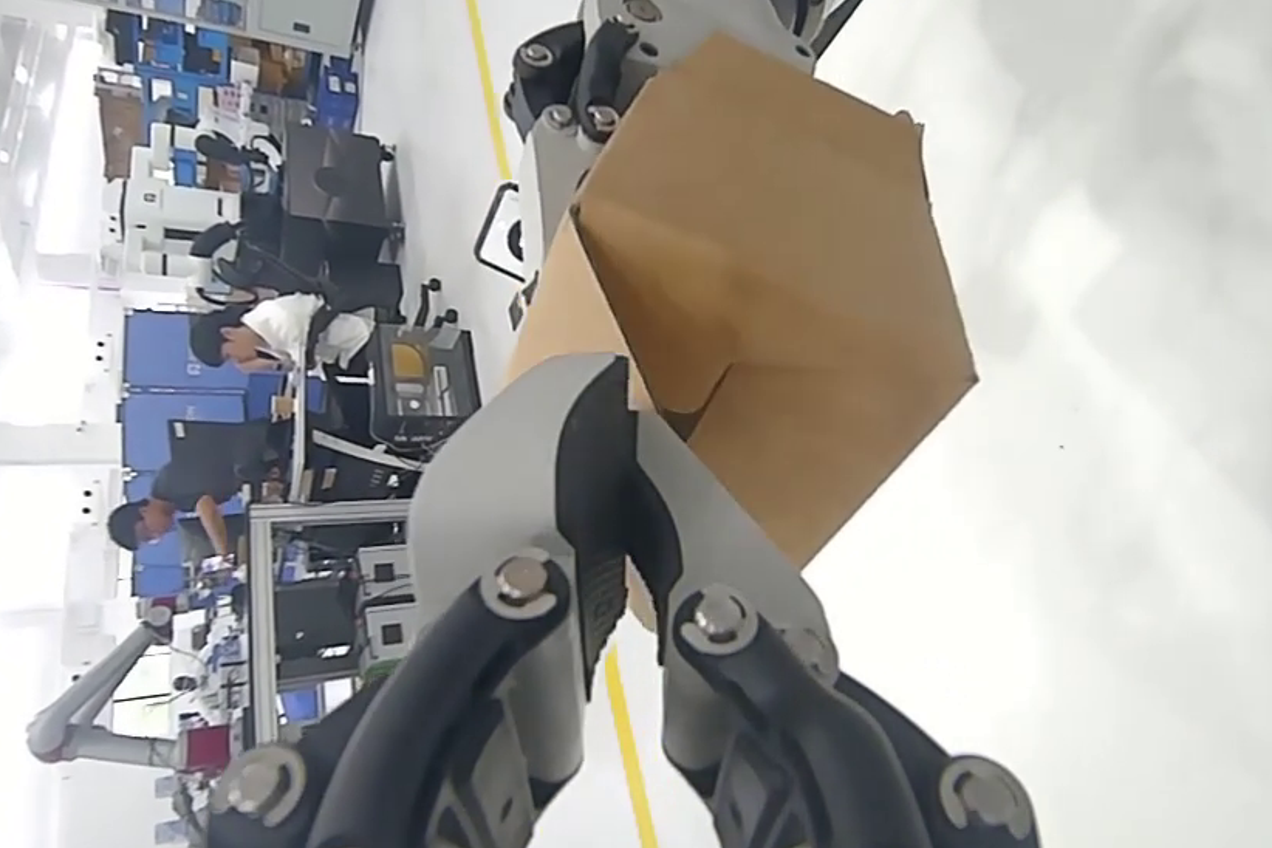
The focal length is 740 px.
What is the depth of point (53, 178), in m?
5.956
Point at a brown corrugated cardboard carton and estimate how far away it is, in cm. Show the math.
Location: (748, 242)
Endpoints: (594, 169), (950, 406)
Size in the image = √((950 − 594)² + (406 − 169)²) = 428 px
Physical size ≈ 8.3 cm
Distance from the camera = focal length × physical size ÷ size in the image = 740 × 8.3 ÷ 428 = 14.4 cm
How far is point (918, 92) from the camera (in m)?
0.476
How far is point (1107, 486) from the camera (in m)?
0.378
